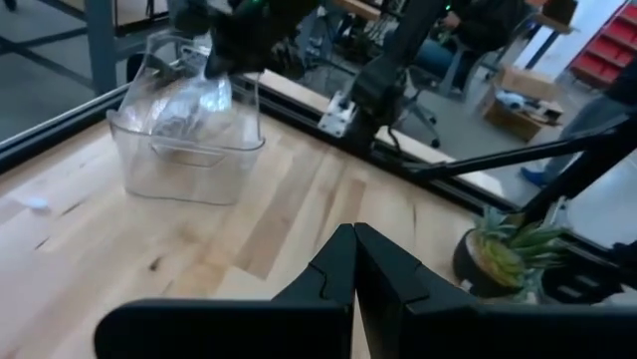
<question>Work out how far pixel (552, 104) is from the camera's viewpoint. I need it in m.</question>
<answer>About 3.553 m.</answer>
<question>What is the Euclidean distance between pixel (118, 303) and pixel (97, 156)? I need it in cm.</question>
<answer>About 21.3 cm.</answer>
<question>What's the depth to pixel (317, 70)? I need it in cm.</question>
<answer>About 253.8 cm.</answer>
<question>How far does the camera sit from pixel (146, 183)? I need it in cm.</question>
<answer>About 39.1 cm.</answer>
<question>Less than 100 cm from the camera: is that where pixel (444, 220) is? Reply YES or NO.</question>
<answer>YES.</answer>
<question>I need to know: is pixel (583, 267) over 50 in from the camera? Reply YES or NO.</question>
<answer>NO.</answer>
